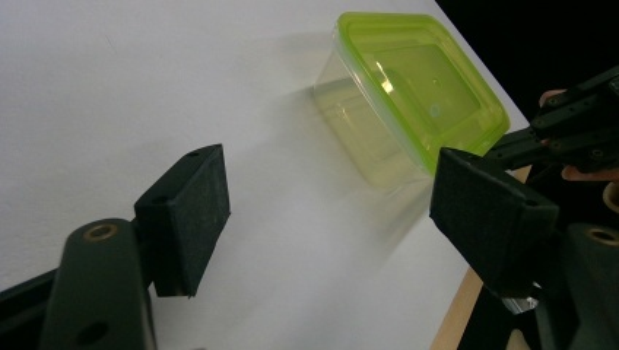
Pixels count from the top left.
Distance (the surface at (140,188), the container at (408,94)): 14.6 cm.
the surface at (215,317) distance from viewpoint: 11.8 cm.
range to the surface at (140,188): 12.4 cm.
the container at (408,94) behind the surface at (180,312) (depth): 7.1 cm.
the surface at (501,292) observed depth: 7.9 cm.
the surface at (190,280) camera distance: 7.2 cm.
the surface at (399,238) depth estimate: 19.5 cm.
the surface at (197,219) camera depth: 7.7 cm.
